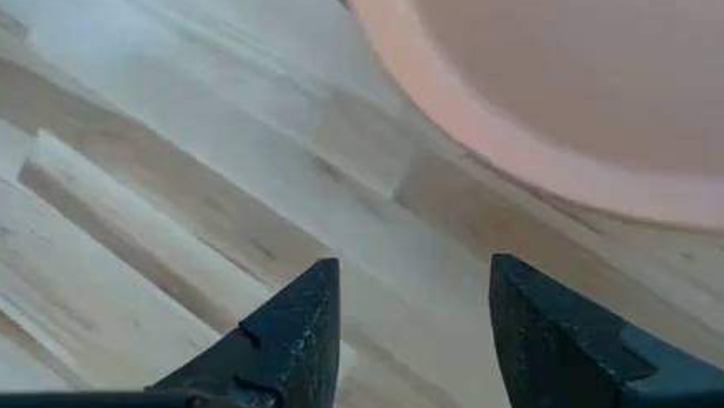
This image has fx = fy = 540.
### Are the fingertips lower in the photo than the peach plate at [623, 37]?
yes

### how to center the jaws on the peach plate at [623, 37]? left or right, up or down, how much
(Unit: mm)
right 56 / up 43

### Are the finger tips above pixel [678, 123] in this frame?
no

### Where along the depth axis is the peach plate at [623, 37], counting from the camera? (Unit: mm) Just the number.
140

